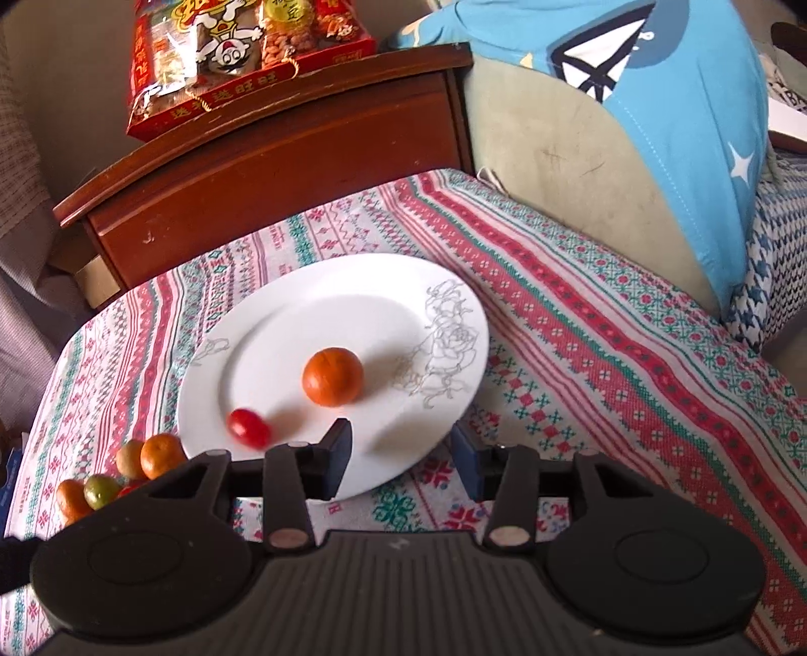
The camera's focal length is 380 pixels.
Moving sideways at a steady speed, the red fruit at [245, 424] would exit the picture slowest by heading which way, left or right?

Right.

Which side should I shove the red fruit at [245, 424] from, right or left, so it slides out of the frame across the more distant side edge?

Left.

